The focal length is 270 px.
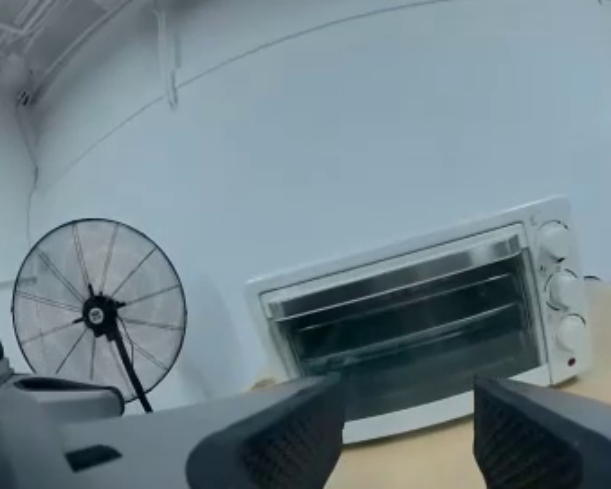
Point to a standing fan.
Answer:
[98,313]

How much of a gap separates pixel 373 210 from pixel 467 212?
1.385 feet

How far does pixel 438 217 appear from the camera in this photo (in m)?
1.08

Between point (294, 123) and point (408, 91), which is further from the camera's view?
point (294, 123)

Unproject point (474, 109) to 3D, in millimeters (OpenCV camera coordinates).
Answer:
(731, -638, 995)

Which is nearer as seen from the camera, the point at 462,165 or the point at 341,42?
the point at 462,165

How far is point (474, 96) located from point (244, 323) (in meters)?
1.59

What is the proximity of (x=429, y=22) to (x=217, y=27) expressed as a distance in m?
1.22

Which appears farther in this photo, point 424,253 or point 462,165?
point 462,165

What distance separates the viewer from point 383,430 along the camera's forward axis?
1.023ft

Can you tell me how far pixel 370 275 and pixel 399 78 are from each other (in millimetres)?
1198

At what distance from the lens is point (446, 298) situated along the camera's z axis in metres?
0.31

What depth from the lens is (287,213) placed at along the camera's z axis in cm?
130.5

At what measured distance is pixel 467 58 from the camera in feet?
3.26

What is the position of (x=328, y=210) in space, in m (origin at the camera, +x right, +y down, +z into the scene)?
(0.102, -0.154, 1.237)

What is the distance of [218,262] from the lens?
1448 mm

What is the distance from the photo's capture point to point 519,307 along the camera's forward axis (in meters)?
0.27

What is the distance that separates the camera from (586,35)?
730 mm

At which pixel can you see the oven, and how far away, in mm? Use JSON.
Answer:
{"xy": [428, 313], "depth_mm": 319}
